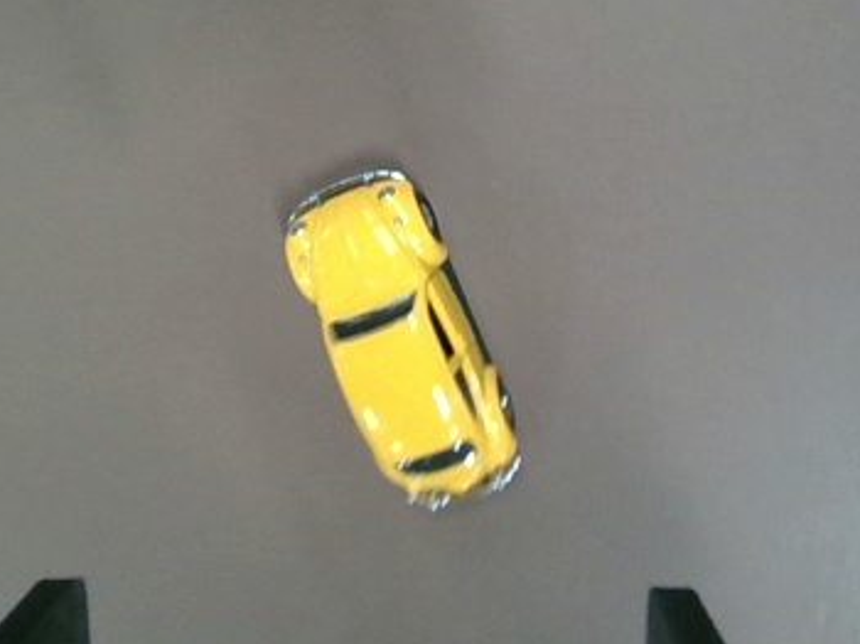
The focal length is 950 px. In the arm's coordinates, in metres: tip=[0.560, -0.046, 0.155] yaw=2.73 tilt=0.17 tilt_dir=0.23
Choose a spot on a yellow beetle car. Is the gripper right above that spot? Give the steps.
Yellow beetle car: at (423, 389)
Spot straight below the gripper: (455, 362)
Gap right in the image ≈ -0.009 m
Gap up in the image ≈ -0.007 m
Image right, in the arm's axes = (cos(yaw), sin(yaw)) = (cos(2.73), sin(2.73)) = (-0.916, 0.400)
Image up, in the arm's axes = (-sin(yaw), cos(yaw)) = (-0.400, -0.916)
Move = gap right * image right + gap up * image up = -0.009 * (-0.916, 0.400) + (-0.007) * (-0.400, -0.916) = (0.011, 0.003) m
Target = tip + move = (0.560, -0.046) + (0.011, 0.003) = (0.571, -0.043) m
Length of the move = sqrt(0.011^2 + 0.003^2) = 0.011 m
Lined up (within 0.02 m)? 0.011 < 0.02, so yes
